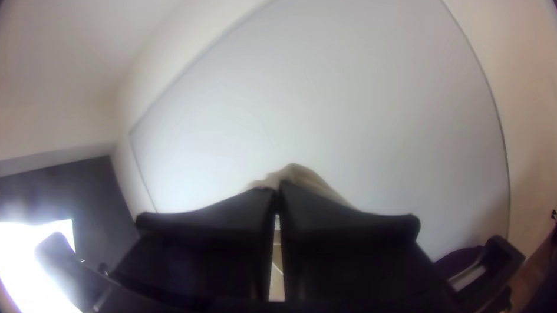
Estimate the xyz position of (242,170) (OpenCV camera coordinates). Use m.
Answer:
(-0.150, 0.060, 0.838)

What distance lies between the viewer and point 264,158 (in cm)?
78.4

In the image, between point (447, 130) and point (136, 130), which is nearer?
point (447, 130)

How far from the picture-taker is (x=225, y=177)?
88.3 cm

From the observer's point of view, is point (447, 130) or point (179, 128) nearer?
point (447, 130)

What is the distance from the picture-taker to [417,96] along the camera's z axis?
1.739 ft

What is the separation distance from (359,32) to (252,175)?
684 mm

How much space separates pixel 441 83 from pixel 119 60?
1.774 metres

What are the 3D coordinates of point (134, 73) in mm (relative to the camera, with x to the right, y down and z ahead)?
(-1009, -541, 1050)

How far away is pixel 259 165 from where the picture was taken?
802mm

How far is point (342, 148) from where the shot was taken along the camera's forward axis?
2.181ft

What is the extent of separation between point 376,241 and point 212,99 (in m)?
0.887

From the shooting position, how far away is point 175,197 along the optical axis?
1076 mm

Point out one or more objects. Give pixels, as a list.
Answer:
- glaring white light (25, 256)
- cream-coloured wall (526, 75)

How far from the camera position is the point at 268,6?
0.642 metres

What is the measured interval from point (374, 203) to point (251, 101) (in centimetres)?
59.7

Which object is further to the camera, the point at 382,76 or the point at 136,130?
the point at 136,130

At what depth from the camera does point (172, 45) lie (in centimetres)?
86.4
